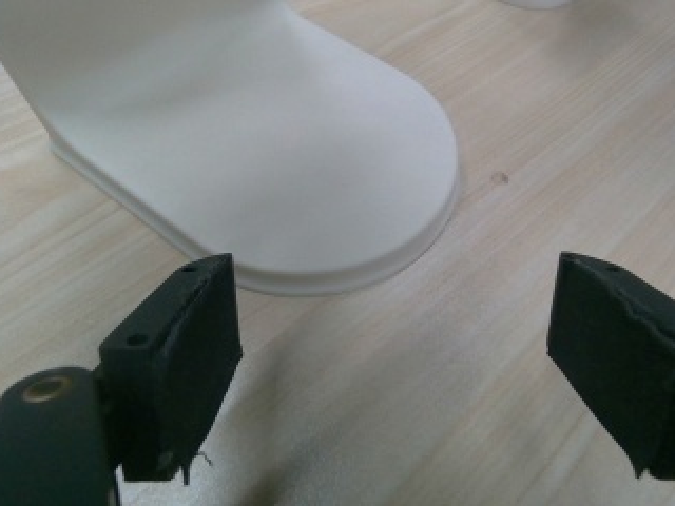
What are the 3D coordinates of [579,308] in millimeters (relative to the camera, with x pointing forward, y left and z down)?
(86, -46, 11)

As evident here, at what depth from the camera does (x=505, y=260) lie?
0.143m

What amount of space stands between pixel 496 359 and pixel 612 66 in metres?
0.155

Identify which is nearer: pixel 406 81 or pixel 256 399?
pixel 256 399

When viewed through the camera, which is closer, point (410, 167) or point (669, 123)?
point (410, 167)

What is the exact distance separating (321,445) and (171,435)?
58 millimetres

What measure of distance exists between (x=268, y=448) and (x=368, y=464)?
0.025 m

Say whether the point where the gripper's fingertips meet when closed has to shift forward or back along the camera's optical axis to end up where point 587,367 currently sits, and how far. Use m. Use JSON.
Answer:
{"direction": "back", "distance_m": 0.030}

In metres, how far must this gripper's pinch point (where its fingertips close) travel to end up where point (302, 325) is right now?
0.031

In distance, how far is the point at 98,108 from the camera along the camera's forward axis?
151 millimetres

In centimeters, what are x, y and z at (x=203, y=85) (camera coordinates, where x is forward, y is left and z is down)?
(16.3, 4.7, -5.9)

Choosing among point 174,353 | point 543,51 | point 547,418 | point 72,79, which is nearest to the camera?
point 174,353

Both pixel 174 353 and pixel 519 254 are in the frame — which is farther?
pixel 519 254

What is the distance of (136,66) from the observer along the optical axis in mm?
155

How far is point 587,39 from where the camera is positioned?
208 millimetres

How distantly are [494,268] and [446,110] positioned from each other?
0.234ft

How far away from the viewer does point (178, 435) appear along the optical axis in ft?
0.215

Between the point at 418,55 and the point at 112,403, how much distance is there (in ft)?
0.596

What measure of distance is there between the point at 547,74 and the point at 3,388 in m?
0.221

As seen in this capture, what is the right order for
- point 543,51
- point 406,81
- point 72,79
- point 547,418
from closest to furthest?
point 547,418 < point 72,79 < point 406,81 < point 543,51

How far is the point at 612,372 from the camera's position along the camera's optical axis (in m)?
0.076

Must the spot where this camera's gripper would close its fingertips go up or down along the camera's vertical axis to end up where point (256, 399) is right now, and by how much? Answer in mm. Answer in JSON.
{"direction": "down", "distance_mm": 30}

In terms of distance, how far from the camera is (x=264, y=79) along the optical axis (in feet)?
0.548

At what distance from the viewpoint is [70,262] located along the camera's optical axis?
0.137 m

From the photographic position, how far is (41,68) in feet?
0.443

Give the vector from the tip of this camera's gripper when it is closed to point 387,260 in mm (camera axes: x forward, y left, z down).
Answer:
(25, -2, -5)

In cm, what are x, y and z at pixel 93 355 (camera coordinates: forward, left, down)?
(12.3, 6.5, 2.7)
